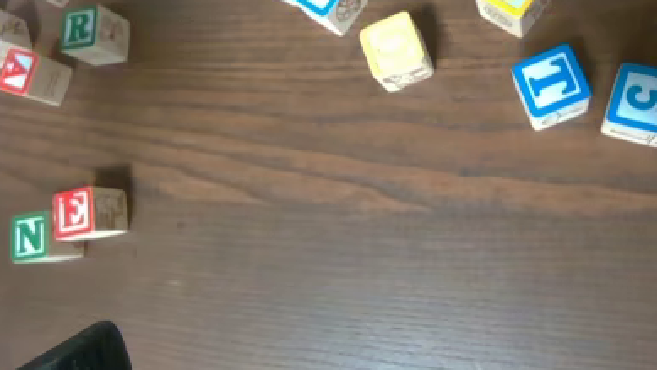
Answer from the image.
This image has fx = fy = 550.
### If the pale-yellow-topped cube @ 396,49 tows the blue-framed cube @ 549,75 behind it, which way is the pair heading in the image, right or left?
left

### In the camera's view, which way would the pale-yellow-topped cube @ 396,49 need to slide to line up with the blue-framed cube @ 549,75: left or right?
right

